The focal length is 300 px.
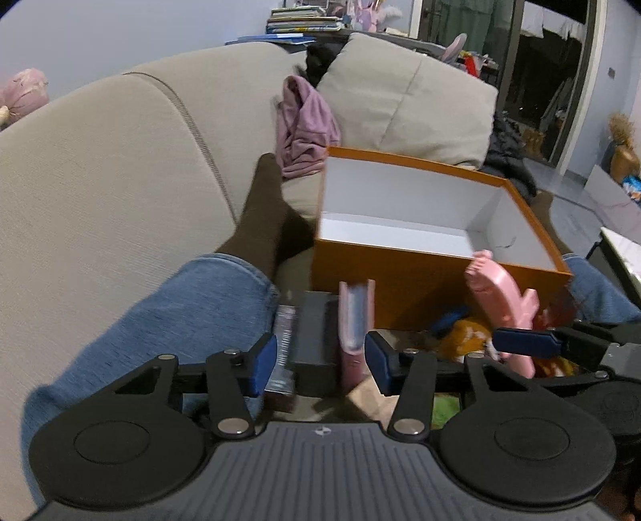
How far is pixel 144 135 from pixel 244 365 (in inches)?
11.99

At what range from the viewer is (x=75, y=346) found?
0.182 m

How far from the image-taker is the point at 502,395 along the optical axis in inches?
2.50

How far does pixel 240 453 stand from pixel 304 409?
0.213m

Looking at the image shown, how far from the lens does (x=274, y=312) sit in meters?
0.282

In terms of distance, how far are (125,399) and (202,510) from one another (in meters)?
0.041

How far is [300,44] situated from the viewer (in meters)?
0.726

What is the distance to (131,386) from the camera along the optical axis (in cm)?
7.2

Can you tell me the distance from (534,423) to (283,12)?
54.17 inches

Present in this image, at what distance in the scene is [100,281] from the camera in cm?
21.1

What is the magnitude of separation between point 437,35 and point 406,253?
2626 mm

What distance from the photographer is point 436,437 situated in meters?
0.056

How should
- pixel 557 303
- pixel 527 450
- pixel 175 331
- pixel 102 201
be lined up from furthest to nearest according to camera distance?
1. pixel 557 303
2. pixel 102 201
3. pixel 175 331
4. pixel 527 450

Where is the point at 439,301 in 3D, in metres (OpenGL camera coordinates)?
(0.115, -0.033, -0.279)

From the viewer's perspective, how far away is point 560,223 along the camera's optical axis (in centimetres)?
141.2

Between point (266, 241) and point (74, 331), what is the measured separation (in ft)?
0.827

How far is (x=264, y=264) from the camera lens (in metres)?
0.342

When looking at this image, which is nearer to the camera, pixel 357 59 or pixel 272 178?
pixel 272 178

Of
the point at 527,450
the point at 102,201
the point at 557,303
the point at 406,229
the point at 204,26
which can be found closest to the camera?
the point at 527,450

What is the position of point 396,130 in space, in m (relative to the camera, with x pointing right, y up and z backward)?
(0.146, 0.274, -0.543)

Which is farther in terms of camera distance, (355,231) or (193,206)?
(355,231)

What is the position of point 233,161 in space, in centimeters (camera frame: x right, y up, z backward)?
(-13.4, 16.1, -42.0)

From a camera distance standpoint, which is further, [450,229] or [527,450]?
[450,229]
